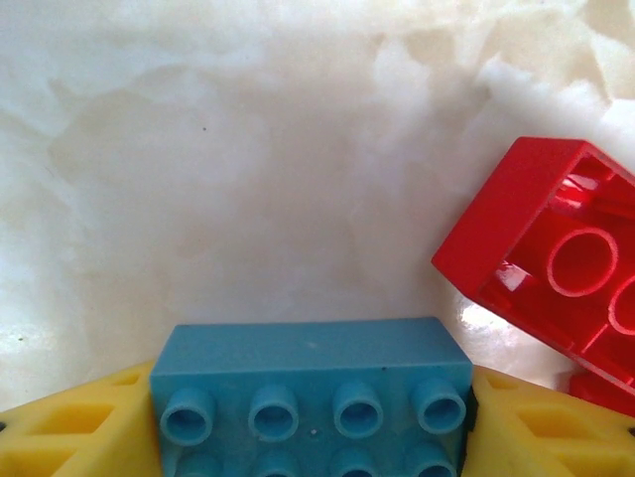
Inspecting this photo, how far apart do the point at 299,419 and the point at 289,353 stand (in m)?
0.013

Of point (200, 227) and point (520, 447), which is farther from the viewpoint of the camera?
point (200, 227)

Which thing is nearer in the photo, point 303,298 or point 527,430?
point 527,430

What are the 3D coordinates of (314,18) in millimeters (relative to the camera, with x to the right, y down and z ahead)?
(1, -43, 75)

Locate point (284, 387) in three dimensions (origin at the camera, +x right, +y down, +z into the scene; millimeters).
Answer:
(-5, 27, 74)

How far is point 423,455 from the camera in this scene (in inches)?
2.98

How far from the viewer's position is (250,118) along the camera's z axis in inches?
3.12

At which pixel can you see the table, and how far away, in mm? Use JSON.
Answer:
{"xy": [298, 149], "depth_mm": 82}

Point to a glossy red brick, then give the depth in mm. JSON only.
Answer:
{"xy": [556, 263], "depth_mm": 73}

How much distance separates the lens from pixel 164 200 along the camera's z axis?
0.083 metres

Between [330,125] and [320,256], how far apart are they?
0.029 metres

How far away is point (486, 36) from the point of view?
0.077 m

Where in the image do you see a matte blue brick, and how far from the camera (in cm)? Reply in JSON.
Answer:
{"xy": [313, 363], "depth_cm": 7.6}

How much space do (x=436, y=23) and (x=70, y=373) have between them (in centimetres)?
11.3

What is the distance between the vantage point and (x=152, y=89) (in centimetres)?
7.6

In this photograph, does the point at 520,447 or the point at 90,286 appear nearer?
the point at 520,447

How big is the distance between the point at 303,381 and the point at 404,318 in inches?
1.29

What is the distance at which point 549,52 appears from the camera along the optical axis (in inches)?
3.11

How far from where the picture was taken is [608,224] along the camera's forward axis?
0.075 meters

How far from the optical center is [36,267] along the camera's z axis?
85 millimetres
